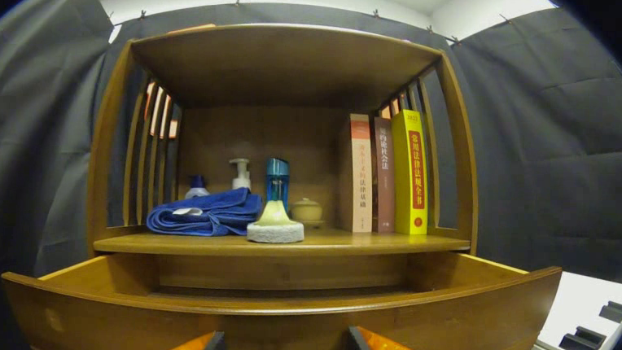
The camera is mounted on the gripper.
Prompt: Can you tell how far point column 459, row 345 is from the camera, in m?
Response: It's about 0.141 m away.

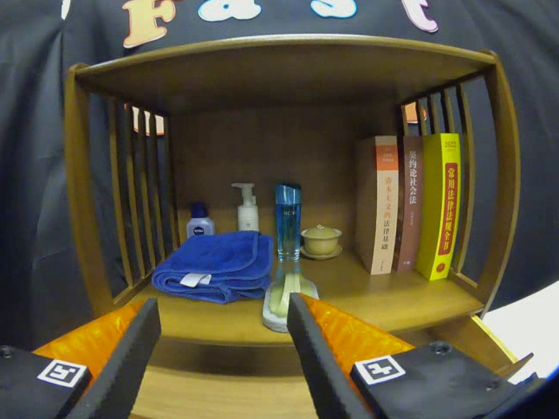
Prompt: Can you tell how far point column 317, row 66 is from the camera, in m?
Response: It's about 0.355 m away.

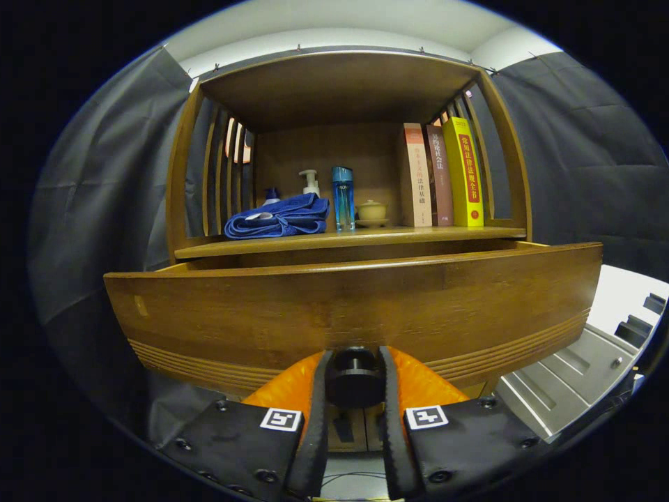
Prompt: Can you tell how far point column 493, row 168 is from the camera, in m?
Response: It's about 0.820 m away.

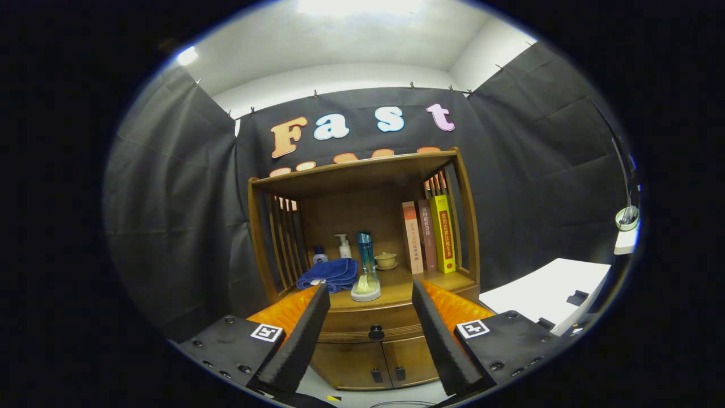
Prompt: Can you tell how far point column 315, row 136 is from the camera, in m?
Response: It's about 1.186 m away.

